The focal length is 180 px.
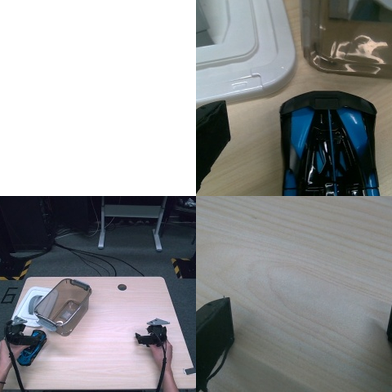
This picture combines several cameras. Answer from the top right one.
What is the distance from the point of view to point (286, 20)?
0.619 ft

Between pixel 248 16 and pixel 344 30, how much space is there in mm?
107

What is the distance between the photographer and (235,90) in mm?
155

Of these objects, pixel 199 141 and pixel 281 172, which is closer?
pixel 199 141

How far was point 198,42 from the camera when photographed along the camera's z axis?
0.17 m

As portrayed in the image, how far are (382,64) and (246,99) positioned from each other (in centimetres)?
14.0

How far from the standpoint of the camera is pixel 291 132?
3.94 inches

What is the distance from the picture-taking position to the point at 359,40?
0.633ft

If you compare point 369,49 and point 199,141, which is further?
point 369,49

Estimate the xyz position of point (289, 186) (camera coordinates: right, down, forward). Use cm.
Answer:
(-0.2, 4.6, 9.3)

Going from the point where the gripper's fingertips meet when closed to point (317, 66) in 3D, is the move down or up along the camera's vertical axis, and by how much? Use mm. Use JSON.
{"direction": "up", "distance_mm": 39}

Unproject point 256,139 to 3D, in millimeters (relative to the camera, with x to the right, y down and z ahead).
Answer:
(-31, 34, 149)

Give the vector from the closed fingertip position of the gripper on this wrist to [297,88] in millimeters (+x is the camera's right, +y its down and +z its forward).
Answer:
(-9, -16, 55)

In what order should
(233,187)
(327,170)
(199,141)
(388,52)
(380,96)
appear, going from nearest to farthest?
(199,141) → (327,170) → (233,187) → (380,96) → (388,52)

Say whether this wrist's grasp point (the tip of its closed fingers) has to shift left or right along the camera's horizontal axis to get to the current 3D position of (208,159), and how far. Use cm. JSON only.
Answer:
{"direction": "left", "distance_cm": 4.8}

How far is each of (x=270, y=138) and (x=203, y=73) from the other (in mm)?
88

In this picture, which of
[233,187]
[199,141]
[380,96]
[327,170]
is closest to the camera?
[199,141]

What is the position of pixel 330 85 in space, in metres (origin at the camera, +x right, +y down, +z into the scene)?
(0.035, -0.012, 0.170)

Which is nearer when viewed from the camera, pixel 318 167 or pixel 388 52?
pixel 318 167

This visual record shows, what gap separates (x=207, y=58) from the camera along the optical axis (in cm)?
16.9

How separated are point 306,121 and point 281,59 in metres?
0.09

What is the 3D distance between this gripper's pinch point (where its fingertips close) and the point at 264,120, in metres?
0.06

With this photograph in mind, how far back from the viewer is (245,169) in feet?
0.46

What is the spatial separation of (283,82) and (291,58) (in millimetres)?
25

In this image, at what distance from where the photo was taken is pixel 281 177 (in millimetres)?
137

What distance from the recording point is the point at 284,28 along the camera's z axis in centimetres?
18.4
